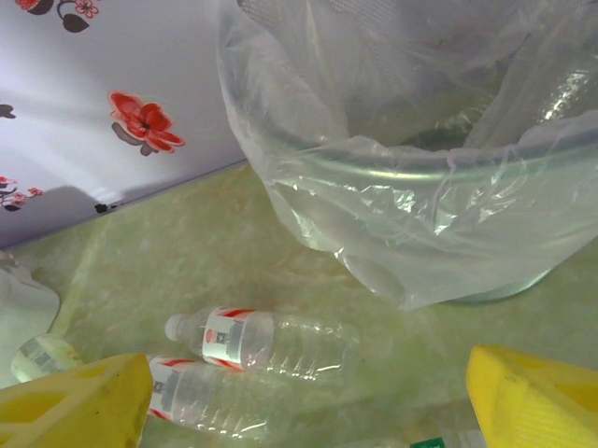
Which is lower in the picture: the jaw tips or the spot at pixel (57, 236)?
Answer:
The jaw tips.
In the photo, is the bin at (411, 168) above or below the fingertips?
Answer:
Above.
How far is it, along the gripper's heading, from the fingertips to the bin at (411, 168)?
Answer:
About 5.7 cm.
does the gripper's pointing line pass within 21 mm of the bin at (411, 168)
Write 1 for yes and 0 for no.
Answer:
0
